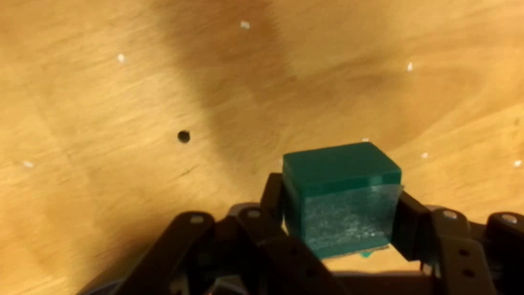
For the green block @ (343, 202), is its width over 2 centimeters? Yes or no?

Yes.

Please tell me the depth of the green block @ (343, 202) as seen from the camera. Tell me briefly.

About 13.6 centimeters.

